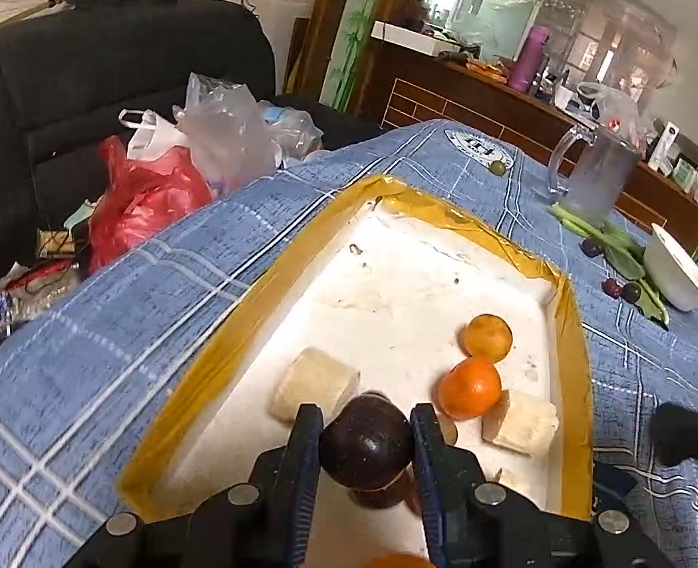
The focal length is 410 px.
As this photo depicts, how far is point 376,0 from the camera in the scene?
1150 millimetres

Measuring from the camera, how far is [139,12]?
74.4 cm

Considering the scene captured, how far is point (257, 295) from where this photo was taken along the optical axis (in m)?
0.189

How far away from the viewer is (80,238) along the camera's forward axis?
619mm

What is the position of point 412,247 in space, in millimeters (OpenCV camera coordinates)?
(53, -30, 335)

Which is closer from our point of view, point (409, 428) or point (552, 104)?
point (409, 428)

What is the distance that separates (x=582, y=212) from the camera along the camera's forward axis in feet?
1.674

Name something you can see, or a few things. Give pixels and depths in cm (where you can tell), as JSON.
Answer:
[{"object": "dark purple round fruit", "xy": [366, 448], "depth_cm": 10.3}, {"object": "black sofa", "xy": [3, 127]}, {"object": "yellow-rimmed white tray", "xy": [422, 274], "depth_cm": 31.3}]

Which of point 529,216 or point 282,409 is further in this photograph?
point 529,216

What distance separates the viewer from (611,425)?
234 millimetres

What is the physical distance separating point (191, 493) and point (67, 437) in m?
0.060

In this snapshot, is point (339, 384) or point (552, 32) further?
point (552, 32)

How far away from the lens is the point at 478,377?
201 millimetres

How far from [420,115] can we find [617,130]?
0.630 meters

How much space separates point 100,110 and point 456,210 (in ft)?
2.658

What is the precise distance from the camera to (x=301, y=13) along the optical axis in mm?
1441

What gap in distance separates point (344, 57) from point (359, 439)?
62.82 inches

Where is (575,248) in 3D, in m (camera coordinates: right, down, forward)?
(0.288, -0.049, 0.463)
